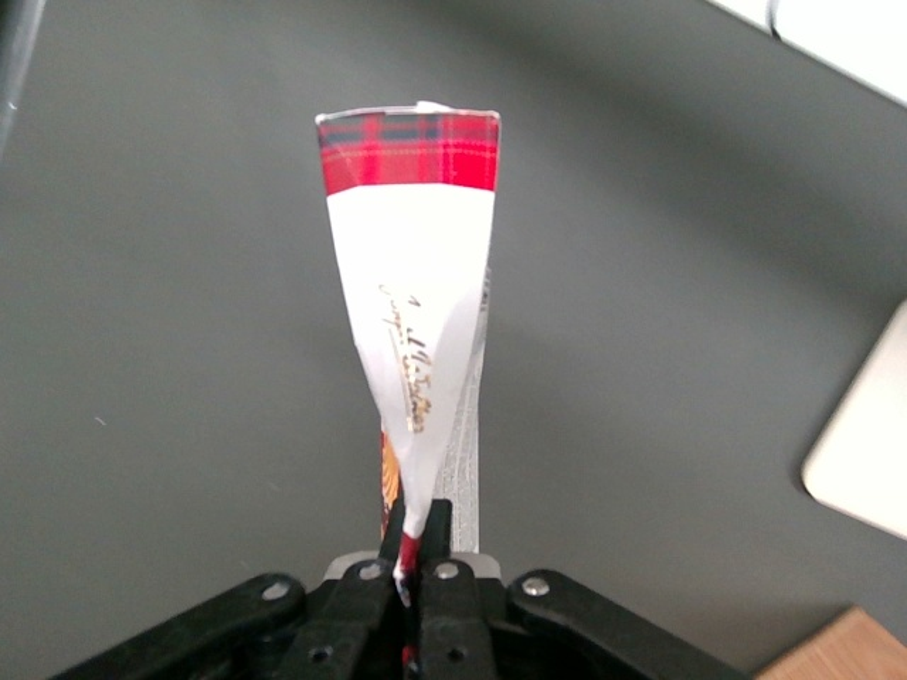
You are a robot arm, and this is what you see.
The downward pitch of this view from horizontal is 78 degrees.
